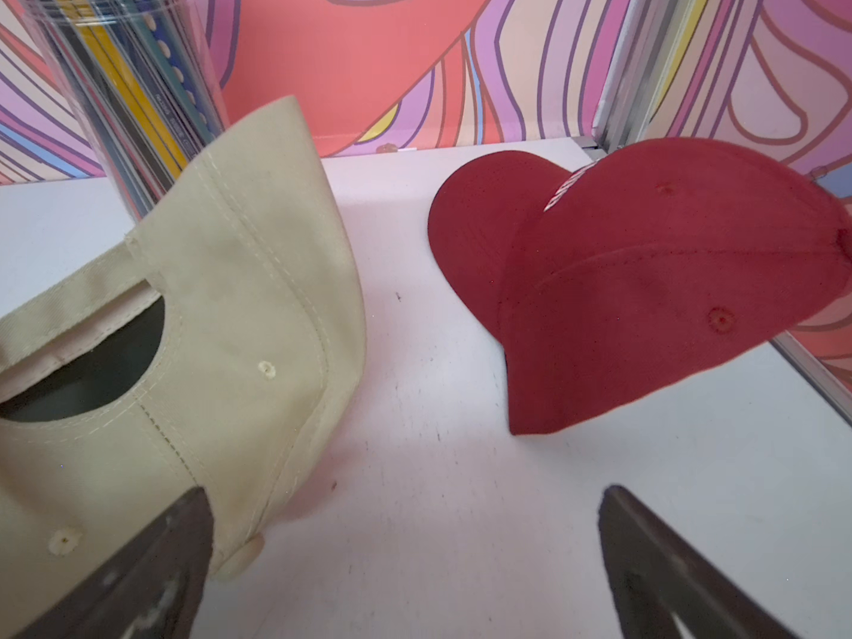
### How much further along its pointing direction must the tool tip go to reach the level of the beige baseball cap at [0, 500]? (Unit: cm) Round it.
~3 cm.

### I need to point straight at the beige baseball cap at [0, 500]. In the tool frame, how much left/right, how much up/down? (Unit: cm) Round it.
Left 15 cm, down 4 cm.

